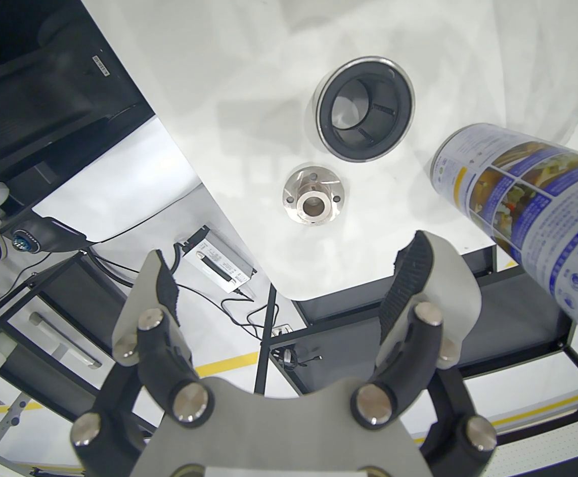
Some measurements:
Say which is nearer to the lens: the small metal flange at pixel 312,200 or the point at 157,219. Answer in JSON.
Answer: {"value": "small metal flange at pixel 312,200"}
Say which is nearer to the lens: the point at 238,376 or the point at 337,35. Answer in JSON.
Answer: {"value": "point at 337,35"}
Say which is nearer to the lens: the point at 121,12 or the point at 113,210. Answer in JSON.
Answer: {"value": "point at 121,12"}
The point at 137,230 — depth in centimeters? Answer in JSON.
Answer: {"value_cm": 92.3}
